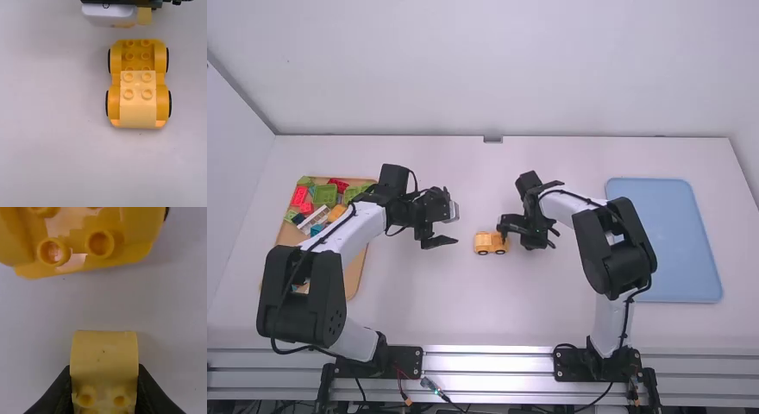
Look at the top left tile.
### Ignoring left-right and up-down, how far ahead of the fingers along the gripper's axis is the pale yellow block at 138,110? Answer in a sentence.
Along where the gripper points, the separation between its tips and the pale yellow block at 138,110 is 9.6 cm.

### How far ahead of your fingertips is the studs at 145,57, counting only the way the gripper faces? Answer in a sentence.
Moving straight along its axis, the tool tip reaches the level of the studs at 145,57 after 14.6 cm.

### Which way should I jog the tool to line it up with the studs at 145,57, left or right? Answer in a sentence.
With the gripper as reference, the studs at 145,57 sit to the right.

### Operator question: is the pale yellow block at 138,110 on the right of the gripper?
Yes

